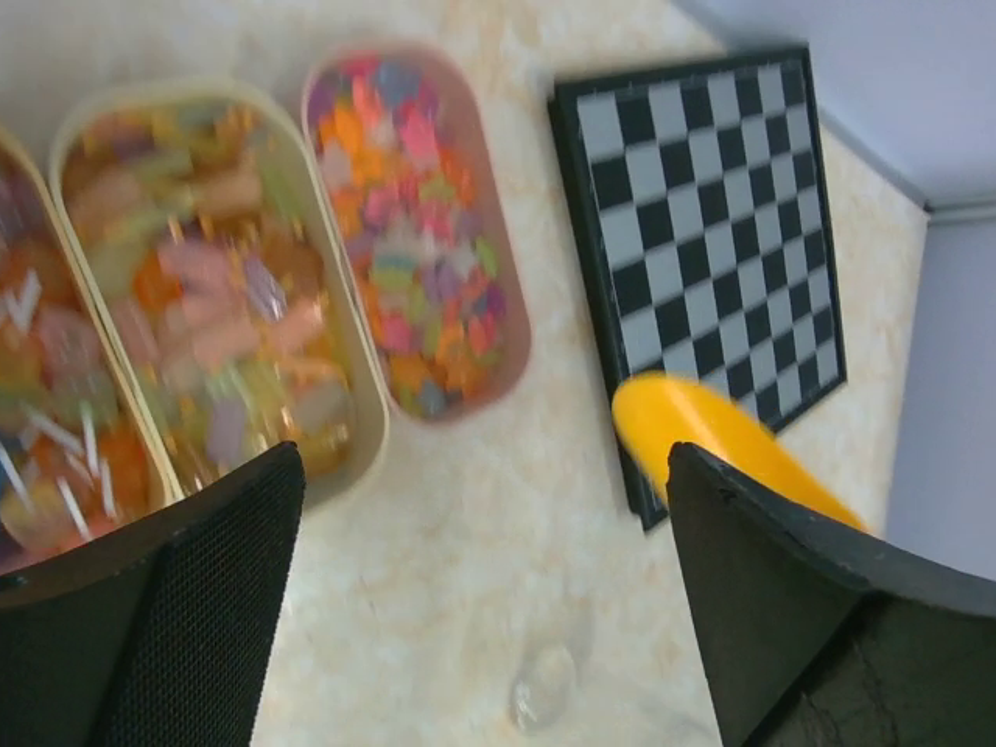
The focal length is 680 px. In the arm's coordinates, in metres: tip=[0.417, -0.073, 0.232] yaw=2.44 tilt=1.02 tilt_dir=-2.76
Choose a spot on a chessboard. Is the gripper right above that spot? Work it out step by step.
Chessboard: at (687, 139)
Going straight down, the gripper lands at: (228, 411)
Gap right in the image ≈ 0.323 m
Gap up in the image ≈ 0.184 m
Image right, in the arm's axes = (cos(yaw), sin(yaw)) = (cos(2.44), sin(2.44)) = (-0.764, 0.645)
Image up, in the arm's axes = (-sin(yaw), cos(yaw)) = (-0.645, -0.764)
Move = gap right × image right + gap up × image up = 0.323 × (-0.764, 0.645) + 0.184 × (-0.645, -0.764) = (-0.365, 0.068) m
Target = tip + move = (0.417, -0.073) + (-0.365, 0.068) = (0.052, -0.005) m
Distance to move = √((-0.365)² + 0.068²) = 0.371 m
Lined up (within 0.02 m)? 0.371 ≥ 0.02, so no
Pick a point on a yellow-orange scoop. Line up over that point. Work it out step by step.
Yellow-orange scoop: at (669, 411)
Going straight down, the gripper lands at: (228, 411)
Gap right in the image ≈ 0.153 m
Gap up in the image ≈ 0.001 m
Image right, in the arm's axes = (cos(yaw), sin(yaw)) = (cos(2.44), sin(2.44)) = (-0.764, 0.645)
Image up, in the arm's axes = (-sin(yaw), cos(yaw)) = (-0.645, -0.764)
Move = gap right × image right + gap up × image up = 0.153 × (-0.764, 0.645) + 0.001 × (-0.645, -0.764) = (-0.118, 0.098) m
Target = tip + move = (0.417, -0.073) + (-0.118, 0.098) = (0.299, 0.025) m
Distance to move = √((-0.118)² + 0.098²) = 0.153 m
Lined up already (within 0.02 m)? 0.153 ≥ 0.02, so no
